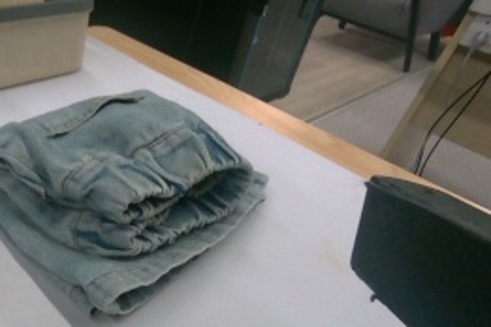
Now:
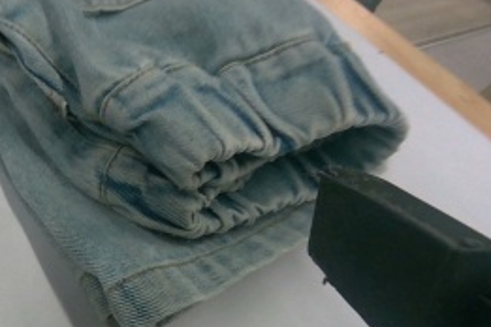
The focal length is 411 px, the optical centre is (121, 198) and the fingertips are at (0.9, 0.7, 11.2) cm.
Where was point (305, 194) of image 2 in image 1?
[204, 219]
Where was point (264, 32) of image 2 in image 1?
[154, 129]
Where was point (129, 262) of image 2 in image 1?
[96, 270]
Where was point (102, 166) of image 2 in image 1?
[72, 224]
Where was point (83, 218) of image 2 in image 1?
[66, 257]
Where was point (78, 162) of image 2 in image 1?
[57, 226]
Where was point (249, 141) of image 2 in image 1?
[152, 189]
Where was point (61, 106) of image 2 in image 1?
[41, 192]
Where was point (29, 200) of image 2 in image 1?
[29, 253]
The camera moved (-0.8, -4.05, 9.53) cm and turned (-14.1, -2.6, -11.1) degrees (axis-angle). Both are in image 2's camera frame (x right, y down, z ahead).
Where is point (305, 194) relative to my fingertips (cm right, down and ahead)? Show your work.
In image 1: (204, 219)
Lens distortion: small
With the camera's turn undone = (204, 219) rotated by (14.1, 2.6, 11.1) degrees = (229, 135)
Shift in x = 229 - 305 = -76 px
Pixels from centre = 229 - 121 = 108 px
Depth = (focal length * move right - pixels from centre * move ahead) / shift = (411 * (-0.8) - 108 * 9.53) / (-76) = (-328.8 - 1029.24) / (-76) = -1358.04 / (-76) = 17.9 cm
Right of the camera = (x - centre x) * depth / focal length = (305 - 121) * 17.9 / 411 = 8.0 cm
Down from the camera = (y - centre y) * depth / focal length = (194 - 198) * 17.9 / 411 = -0.2 cm
From the fingertips = (right, down, depth) - fingertips = (8.0, -0.2, 17.9) - (0.9, 0.7, 11.2) = (7.1, -0.9, 6.7) cm
Between the fingers? no
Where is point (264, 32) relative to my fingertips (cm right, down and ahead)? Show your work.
In image 1: (154, 129)
Lens distortion: small
With the camera's turn undone = (154, 129) rotated by (14.1, 2.6, 11.1) degrees = (200, 29)
Shift in x = 200 - 264 = -64 px
Pixels from centre = 200 - 121 = 79 px
Depth = (focal length * move right - pixels from centre * move ahead) / shift = (411 * (-0.8) - 79 * 9.53) / (-64) = (-328.8 - 752.87) / (-64) = -1081.67 / (-64) = 16.9 cm
Right of the camera = (x - centre x) * depth / focal length = (264 - 121) * 16.9 / 411 = 5.9 cm
Down from the camera = (y - centre y) * depth / focal length = (32 - 198) * 16.9 / 411 = -6.8 cm
From the fingertips = (right, down, depth) - fingertips = (5.9, -6.8, 16.9) - (0.9, 0.7, 11.2) = (5.0, -7.5, 5.7) cm
Between the fingers? no
